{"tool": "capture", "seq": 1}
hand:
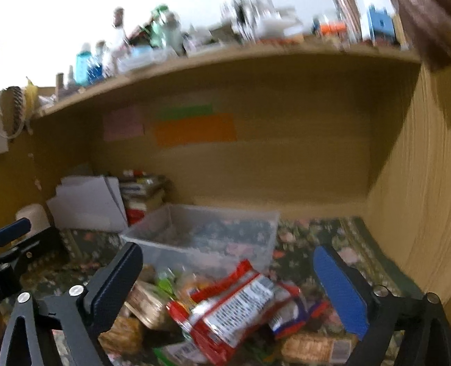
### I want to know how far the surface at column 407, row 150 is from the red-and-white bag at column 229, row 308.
342 mm

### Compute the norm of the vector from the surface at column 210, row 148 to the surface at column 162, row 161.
131 mm

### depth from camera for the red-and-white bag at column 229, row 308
179 mm

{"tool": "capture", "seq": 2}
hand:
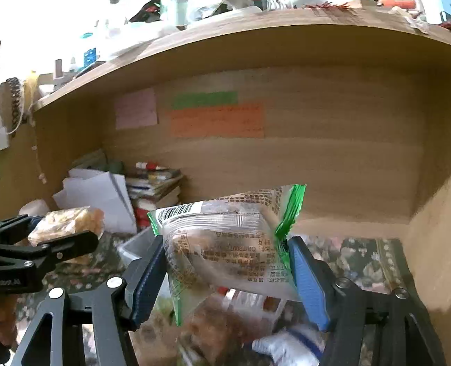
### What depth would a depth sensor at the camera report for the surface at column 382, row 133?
288 mm

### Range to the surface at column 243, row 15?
130 mm

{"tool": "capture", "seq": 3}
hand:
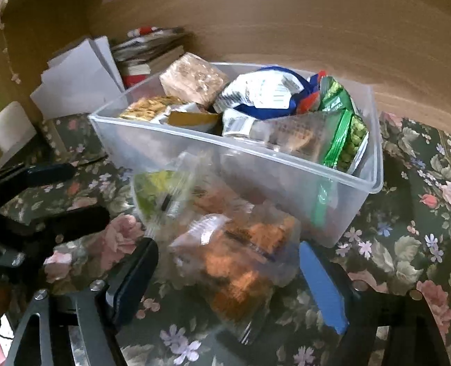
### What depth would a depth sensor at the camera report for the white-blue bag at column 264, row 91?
144 mm

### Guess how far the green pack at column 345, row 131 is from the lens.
117 mm

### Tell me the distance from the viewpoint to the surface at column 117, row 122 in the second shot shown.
496 mm

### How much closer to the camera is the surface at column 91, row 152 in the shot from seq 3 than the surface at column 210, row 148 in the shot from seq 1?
222 mm

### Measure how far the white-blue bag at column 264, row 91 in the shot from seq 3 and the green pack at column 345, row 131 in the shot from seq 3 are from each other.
63 mm

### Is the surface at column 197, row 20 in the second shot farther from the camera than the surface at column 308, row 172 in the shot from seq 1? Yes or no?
No

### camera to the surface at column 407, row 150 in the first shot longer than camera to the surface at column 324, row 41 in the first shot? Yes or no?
Yes

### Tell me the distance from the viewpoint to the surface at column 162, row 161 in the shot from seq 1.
529 mm

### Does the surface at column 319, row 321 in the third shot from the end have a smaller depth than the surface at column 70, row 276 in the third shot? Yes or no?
No

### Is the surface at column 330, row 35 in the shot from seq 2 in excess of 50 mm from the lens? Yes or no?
Yes

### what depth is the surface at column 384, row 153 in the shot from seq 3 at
196 mm

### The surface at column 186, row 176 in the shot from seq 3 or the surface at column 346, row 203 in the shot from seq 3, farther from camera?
The surface at column 186, row 176 in the shot from seq 3

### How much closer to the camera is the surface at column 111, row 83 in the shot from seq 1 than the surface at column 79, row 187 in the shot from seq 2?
141 mm

